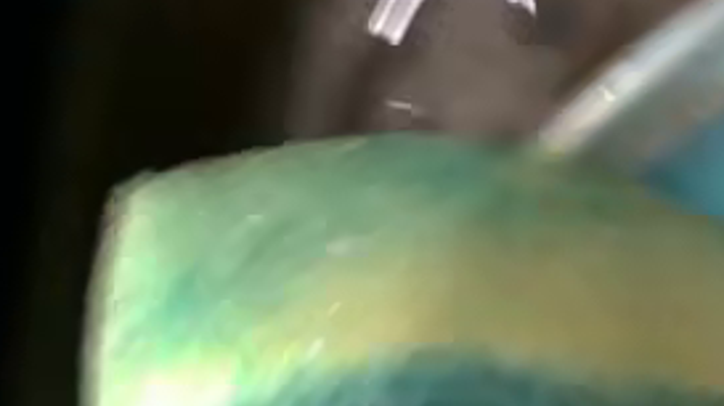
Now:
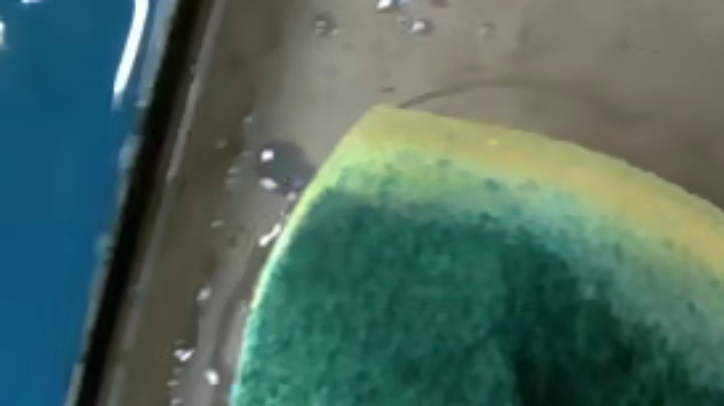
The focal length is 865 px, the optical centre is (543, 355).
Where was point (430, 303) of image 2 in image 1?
moved
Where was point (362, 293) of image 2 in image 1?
moved
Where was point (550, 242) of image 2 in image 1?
moved
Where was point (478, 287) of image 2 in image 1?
moved
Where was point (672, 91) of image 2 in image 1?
out of view
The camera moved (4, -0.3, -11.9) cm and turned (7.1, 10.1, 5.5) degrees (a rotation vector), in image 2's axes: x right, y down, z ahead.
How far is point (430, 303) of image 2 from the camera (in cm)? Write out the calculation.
Same point in image 1: it moved, so can't triangulate
Depth: about 7.6 cm
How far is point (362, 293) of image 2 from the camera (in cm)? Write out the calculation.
Same point in image 1: it moved, so can't triangulate
Depth: about 7.7 cm
